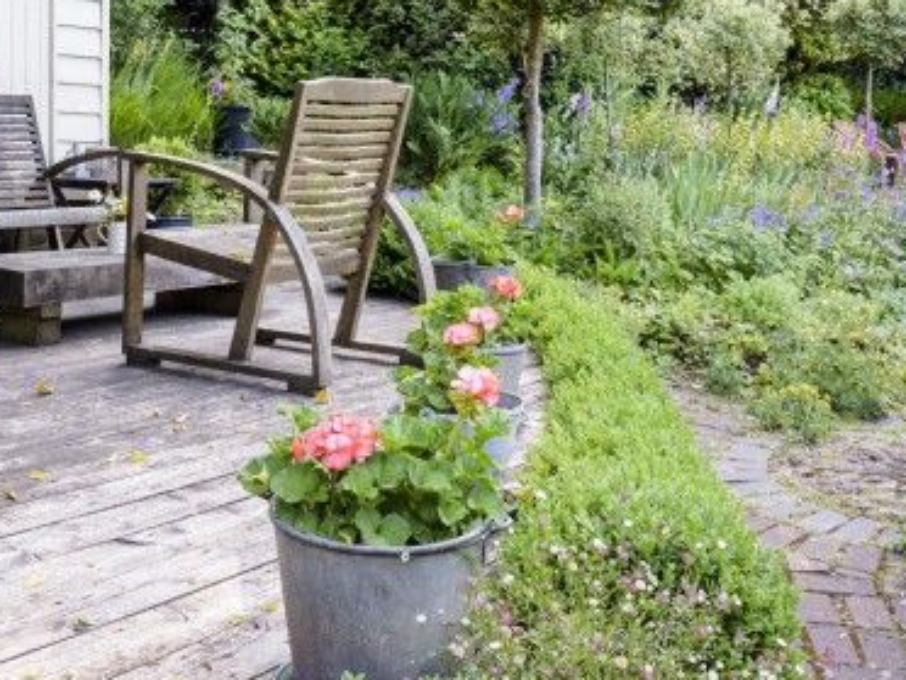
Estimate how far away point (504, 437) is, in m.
2.350
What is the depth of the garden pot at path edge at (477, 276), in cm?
621.7
